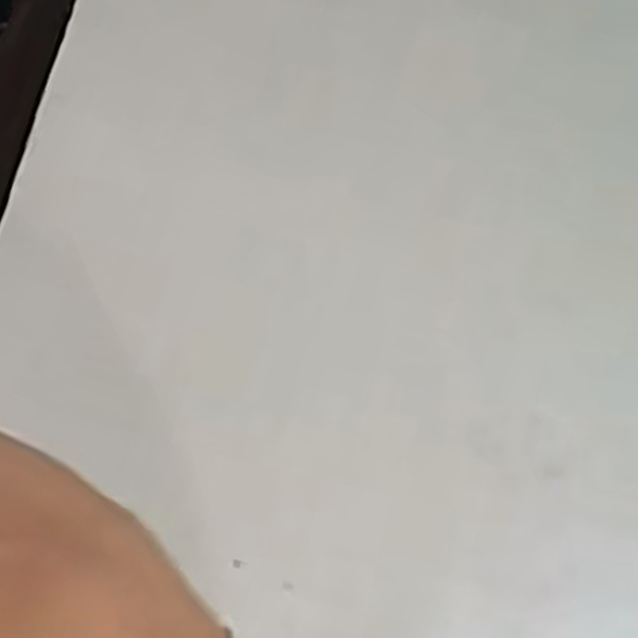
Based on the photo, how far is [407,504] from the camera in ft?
0.955

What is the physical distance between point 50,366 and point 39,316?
1.6cm

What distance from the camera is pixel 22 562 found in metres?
0.201

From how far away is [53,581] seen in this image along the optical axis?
20.1 cm

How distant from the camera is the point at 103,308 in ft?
1.020

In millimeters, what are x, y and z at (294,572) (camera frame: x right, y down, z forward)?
(-7, 63, 279)

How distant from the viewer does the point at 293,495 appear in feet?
0.950

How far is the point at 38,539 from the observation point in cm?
20.6

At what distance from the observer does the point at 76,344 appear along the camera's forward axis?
305 mm

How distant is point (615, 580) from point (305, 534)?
8.0 cm

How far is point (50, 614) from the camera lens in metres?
0.197

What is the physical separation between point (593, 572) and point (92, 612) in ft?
0.471

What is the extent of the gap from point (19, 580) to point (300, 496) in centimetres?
10.3

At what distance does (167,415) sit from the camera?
298 millimetres

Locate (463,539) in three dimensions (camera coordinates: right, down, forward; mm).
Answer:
(37, 56, 290)

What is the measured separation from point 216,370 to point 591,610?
115 mm

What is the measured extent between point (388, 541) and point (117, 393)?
0.273 feet

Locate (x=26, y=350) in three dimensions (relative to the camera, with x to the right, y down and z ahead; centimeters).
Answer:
(-8.4, 0.9, 30.0)
